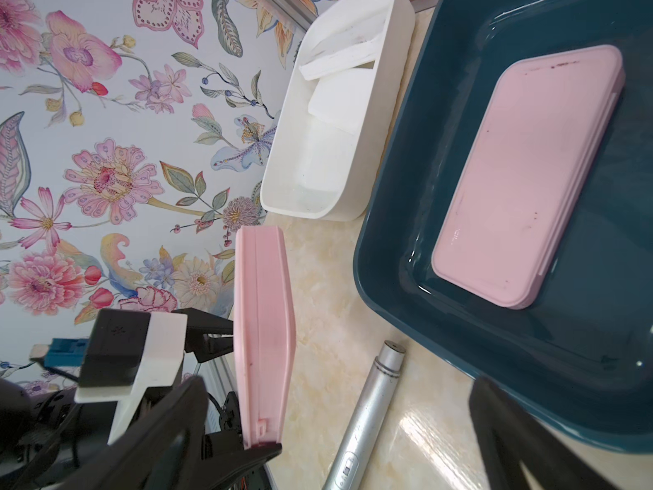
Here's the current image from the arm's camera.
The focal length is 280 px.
Is the pink case located at (556, 93) left or right of the gripper, and by how much? I need it in m. Count right as positive. -> 0.171
How far forward along the approach axis does the pink case located at (556, 93) sit relative to the gripper's fingertips? I need it in m. -> 0.184
wrist camera vertical offset from the tool axis to the pink case located at (556, 93)
I need it in m. Count up as positive. -> 0.085
